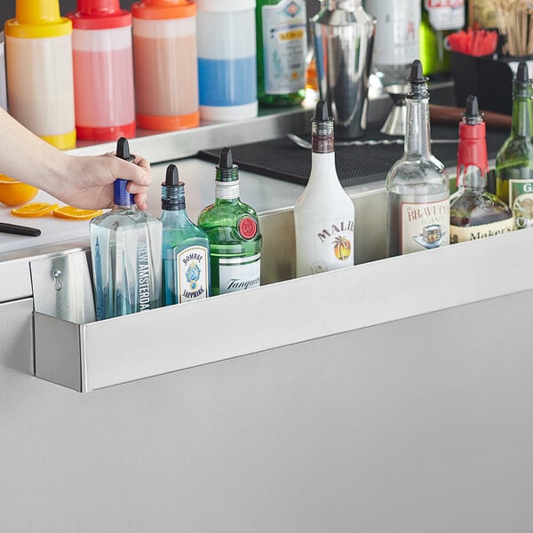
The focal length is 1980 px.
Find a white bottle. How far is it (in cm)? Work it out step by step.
Position in the image: (322, 209)
Edges: (322, 100), (322, 271)
Size in the image = 271 - 100 = 171 px
Physical size ≈ 23.5 cm
Depth = focal length * physical size / size in the image = 1980 * 23.5 / 171 = 272.1 cm
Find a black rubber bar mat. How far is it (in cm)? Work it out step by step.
Position in the image: (345, 159)
Edges: (198, 156), (502, 143)
Size in the image = sqrt((502 - 198)^2 + (156 - 143)^2) = 304 px
Physical size ≈ 47.5 cm
Depth = focal length * physical size / size in the image = 1980 * 47.5 / 304 = 309.4 cm
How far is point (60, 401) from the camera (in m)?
2.679
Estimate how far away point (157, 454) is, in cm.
277.0
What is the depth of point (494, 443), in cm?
313.3
